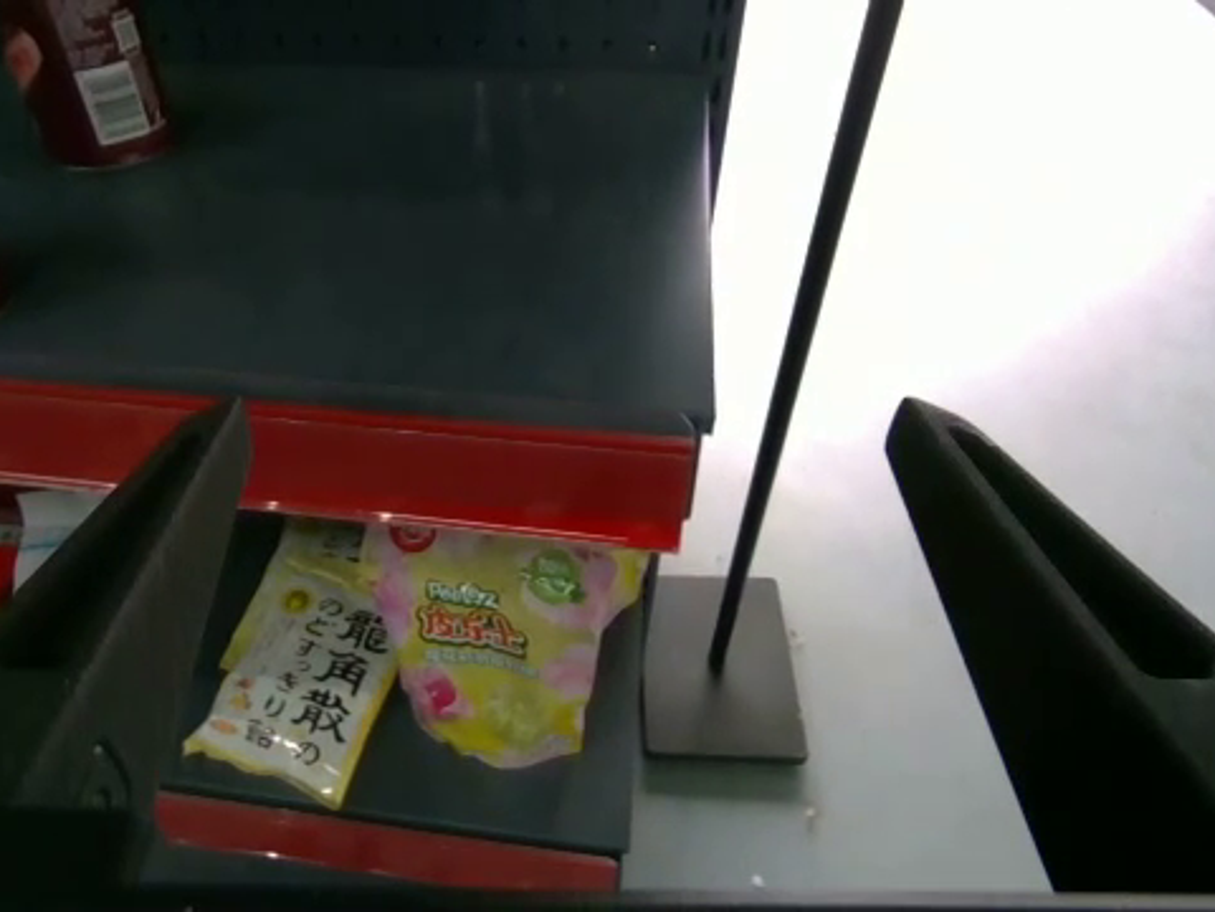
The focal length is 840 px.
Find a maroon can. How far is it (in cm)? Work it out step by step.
Pixel: (79, 62)
Opposite edges: (23, 94), (148, 54)
Span in the image = sqrt((148 - 23)^2 + (94 - 54)^2) = 131 px
Physical span ≈ 6.0 cm
Depth = focal length * physical span / span in the image = 840 * 6.0 / 131 = 38.5 cm
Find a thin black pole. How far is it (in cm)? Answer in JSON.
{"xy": [854, 122], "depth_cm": 64.8}
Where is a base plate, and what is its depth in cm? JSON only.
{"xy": [720, 718], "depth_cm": 115.1}
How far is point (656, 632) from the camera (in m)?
1.24
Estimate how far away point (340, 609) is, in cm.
68.1
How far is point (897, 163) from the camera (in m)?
2.07
